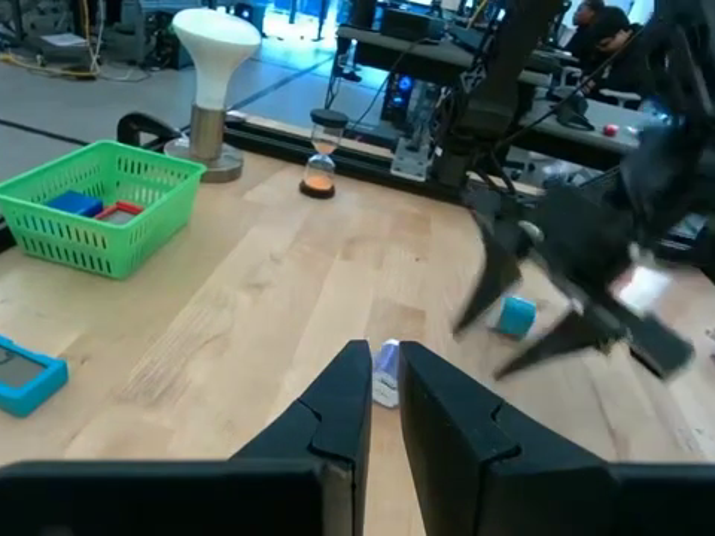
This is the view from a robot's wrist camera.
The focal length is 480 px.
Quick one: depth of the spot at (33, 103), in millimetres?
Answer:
Approximately 2892 mm
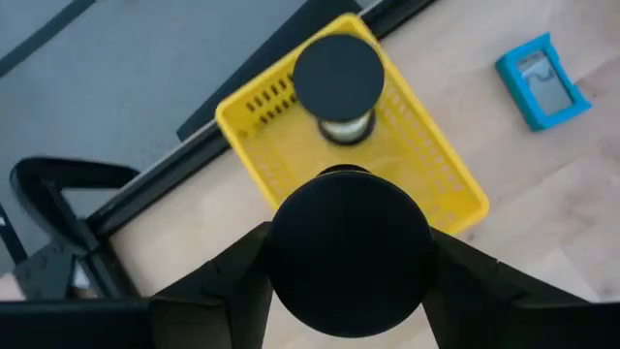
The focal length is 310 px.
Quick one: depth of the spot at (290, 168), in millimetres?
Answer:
Approximately 248 mm
